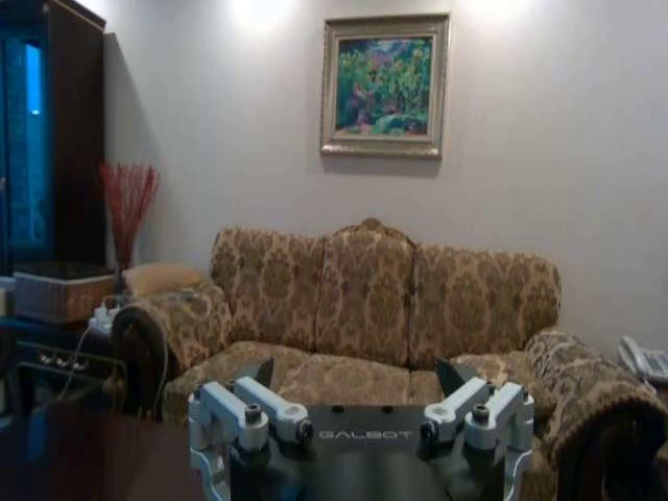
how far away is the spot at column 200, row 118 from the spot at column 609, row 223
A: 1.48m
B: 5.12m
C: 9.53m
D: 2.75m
D
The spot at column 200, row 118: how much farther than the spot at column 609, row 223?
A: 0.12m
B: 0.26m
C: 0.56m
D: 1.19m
C
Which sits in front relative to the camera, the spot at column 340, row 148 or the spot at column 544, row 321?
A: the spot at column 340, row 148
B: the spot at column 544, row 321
B
